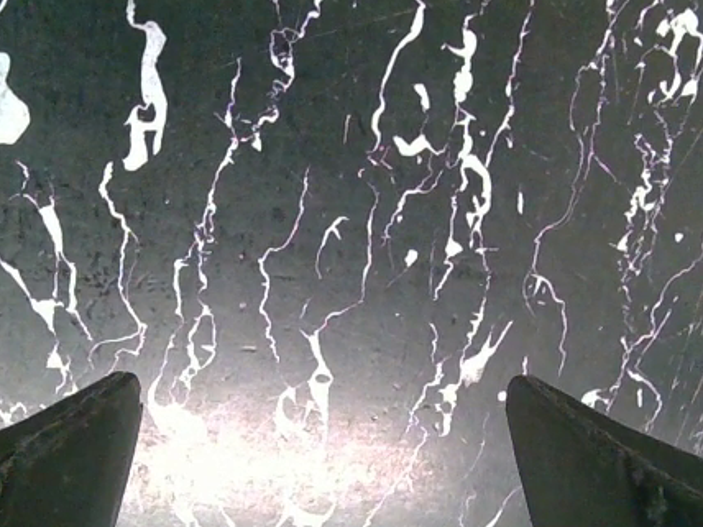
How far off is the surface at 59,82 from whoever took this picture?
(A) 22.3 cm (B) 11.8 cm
(A)
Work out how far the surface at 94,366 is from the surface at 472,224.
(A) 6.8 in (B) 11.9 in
(A)
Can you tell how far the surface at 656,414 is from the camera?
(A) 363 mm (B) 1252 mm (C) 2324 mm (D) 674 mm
(A)
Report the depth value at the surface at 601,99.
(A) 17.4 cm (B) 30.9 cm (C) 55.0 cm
(B)
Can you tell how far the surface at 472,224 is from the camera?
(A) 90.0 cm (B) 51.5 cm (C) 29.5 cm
(C)
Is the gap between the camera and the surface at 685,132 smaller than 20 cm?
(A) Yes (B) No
(B)
